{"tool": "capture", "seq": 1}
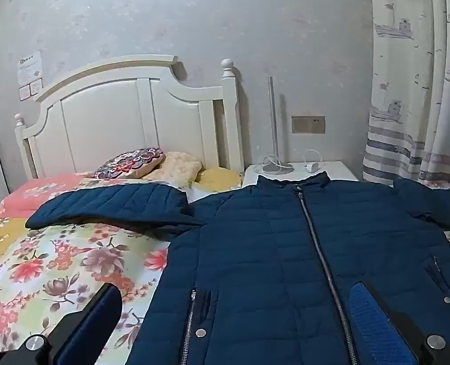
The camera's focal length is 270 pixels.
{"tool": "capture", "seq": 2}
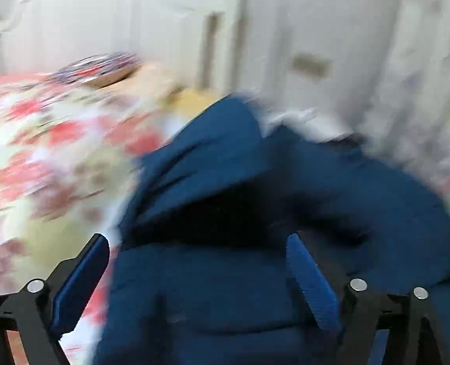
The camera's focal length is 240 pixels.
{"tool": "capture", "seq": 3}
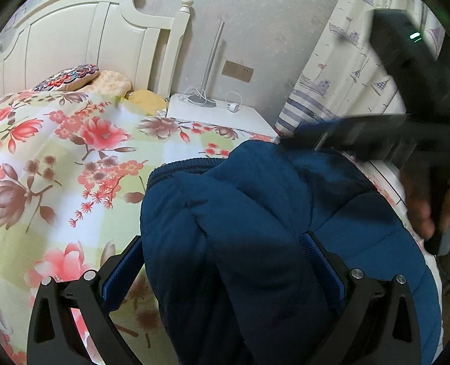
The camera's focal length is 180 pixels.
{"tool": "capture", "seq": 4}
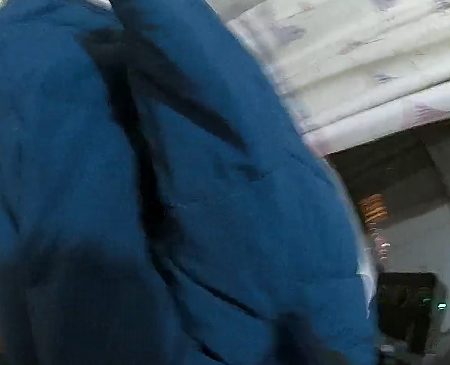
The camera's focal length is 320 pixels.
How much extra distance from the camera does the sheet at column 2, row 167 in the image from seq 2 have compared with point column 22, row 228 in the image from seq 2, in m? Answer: 0.032
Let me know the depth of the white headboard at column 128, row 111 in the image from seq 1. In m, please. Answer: 1.434
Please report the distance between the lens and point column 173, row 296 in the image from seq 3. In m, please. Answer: 0.070
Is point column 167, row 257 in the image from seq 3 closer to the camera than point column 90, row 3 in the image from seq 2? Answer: yes
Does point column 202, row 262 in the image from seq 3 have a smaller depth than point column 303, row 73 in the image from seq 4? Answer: yes
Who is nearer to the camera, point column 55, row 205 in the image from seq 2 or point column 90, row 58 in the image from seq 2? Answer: point column 55, row 205 in the image from seq 2
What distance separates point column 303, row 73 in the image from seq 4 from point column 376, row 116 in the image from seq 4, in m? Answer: 0.283
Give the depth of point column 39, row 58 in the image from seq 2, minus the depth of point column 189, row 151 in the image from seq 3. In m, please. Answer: 0.667
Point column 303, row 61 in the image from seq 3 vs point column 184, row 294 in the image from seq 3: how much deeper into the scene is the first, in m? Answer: 0.824
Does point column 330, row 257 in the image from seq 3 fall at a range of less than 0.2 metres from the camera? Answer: yes
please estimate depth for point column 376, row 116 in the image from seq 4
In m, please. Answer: 0.677
